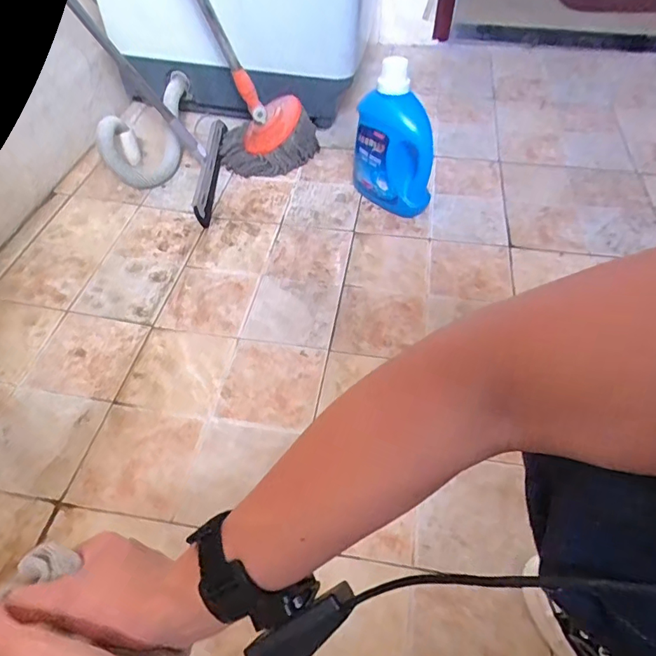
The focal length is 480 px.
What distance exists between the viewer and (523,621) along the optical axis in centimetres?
52.6

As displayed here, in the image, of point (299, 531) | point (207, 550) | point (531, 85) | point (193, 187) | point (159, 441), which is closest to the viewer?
point (299, 531)

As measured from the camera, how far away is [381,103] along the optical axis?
0.841 meters

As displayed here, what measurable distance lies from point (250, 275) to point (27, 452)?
436 mm

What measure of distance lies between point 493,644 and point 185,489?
0.399 meters

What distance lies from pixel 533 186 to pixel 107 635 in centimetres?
103.4

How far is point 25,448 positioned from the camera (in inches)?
25.84

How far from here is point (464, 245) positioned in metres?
0.923

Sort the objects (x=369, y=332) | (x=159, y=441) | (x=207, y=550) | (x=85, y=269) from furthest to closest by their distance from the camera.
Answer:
(x=85, y=269) > (x=369, y=332) > (x=159, y=441) > (x=207, y=550)

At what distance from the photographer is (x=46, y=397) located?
27.89 inches

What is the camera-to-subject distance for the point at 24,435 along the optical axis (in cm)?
66.9

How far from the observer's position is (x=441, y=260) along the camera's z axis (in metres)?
0.897

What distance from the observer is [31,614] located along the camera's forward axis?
11.98 inches

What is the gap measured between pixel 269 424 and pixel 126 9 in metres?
0.909

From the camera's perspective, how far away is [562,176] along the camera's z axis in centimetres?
102.5

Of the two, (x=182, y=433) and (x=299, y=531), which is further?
(x=182, y=433)

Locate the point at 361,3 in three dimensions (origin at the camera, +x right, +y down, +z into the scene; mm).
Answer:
(71, -690, 1024)

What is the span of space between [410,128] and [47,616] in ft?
2.730

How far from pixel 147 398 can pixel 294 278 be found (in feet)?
1.066

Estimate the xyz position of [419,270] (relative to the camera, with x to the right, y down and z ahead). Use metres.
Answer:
(0.167, -0.104, 0.875)

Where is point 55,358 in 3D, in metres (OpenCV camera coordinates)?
(-0.425, 0.047, 0.751)

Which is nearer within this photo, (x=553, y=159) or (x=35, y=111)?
(x=35, y=111)

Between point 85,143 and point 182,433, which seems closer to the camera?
point 182,433
